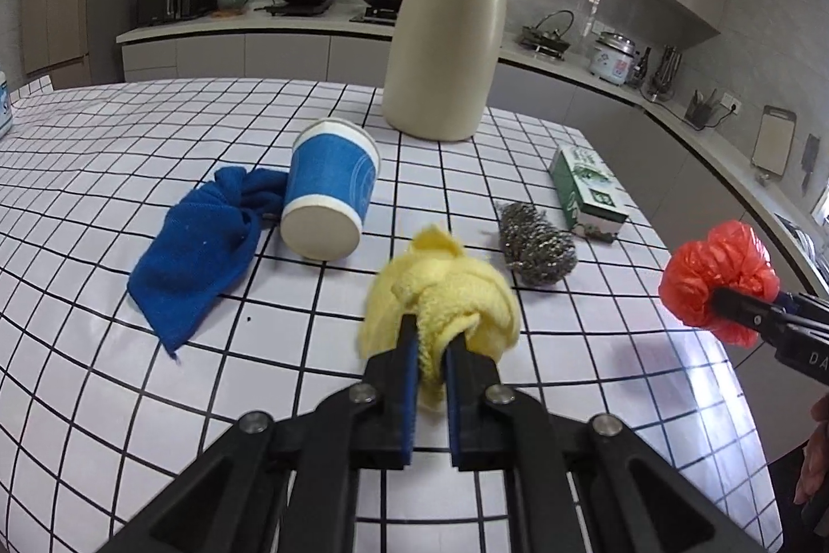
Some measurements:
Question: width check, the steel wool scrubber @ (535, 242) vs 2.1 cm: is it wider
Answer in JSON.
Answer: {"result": true}

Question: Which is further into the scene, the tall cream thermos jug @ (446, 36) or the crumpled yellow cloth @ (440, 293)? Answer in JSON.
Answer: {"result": "tall cream thermos jug"}

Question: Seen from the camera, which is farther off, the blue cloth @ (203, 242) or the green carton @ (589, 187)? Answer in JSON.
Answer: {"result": "green carton"}

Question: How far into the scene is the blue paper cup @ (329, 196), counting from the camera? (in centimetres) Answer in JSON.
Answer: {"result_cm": 19.8}

